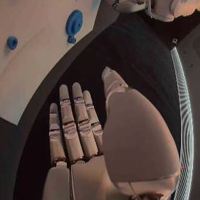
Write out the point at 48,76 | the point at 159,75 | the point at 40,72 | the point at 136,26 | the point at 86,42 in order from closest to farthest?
1. the point at 40,72
2. the point at 48,76
3. the point at 86,42
4. the point at 159,75
5. the point at 136,26

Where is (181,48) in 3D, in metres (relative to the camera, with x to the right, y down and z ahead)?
(2.188, -1.218, 1.408)

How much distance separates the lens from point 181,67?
1254mm

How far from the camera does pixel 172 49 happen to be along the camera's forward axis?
179.5 centimetres

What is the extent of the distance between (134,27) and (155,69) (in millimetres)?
937

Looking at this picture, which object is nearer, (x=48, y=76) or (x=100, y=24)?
(x=48, y=76)

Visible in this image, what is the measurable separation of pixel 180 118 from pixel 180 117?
0.02 meters

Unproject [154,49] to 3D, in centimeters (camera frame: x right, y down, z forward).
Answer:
(112.4, -89.0, 138.0)

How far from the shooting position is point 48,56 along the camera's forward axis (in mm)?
178

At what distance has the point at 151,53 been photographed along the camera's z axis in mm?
1248

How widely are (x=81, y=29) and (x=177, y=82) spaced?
1.98 m

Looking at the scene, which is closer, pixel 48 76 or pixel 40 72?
pixel 40 72

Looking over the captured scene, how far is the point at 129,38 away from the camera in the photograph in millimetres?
1144

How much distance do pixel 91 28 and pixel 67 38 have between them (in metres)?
0.15

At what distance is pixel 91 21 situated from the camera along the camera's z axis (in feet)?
0.90

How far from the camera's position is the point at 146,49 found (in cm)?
122.8

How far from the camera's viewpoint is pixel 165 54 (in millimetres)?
1535
